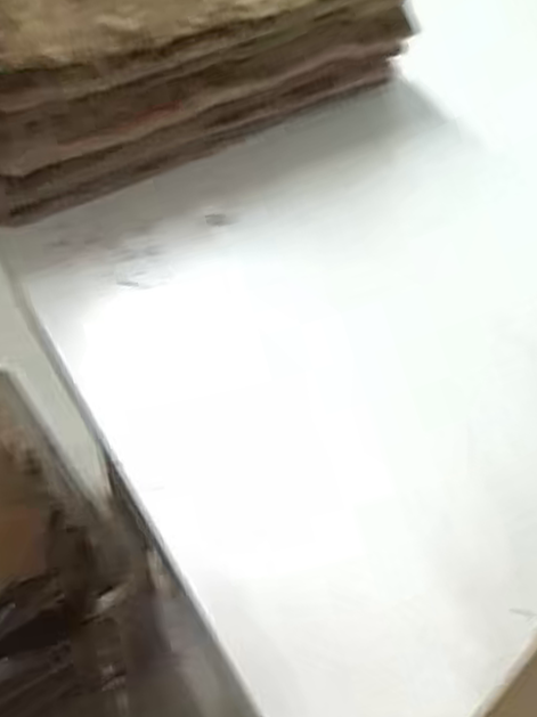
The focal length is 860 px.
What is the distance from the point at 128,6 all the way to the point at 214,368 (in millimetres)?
251

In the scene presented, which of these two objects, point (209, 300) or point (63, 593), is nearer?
point (209, 300)

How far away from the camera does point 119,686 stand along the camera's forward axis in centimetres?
107.7

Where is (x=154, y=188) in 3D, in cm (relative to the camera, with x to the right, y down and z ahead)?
(-7.9, -11.8, 59.2)

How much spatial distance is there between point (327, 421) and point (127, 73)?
29.3 cm

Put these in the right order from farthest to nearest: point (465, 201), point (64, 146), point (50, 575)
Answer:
point (50, 575) > point (465, 201) > point (64, 146)

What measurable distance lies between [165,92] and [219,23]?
0.194ft

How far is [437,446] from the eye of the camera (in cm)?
66.4

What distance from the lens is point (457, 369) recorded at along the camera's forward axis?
0.637 m

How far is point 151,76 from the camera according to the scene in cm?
52.2

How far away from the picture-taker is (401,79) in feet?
2.210

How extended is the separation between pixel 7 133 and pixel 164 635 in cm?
75.4

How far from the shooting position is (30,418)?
1142mm

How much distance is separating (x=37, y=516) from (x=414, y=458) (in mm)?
417

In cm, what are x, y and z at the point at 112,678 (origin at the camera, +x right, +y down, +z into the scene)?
(-18.8, 38.4, 107.6)

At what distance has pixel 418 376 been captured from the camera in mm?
641

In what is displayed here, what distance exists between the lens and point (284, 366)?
62.9 centimetres

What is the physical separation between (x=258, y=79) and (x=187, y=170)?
8.1 centimetres

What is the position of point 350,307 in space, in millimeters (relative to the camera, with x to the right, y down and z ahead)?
(58, -36, 609)

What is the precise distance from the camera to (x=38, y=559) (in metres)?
0.867

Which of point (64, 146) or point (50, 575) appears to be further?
point (50, 575)

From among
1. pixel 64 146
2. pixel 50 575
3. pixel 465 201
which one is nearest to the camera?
pixel 64 146

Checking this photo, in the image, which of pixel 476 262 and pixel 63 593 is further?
pixel 63 593
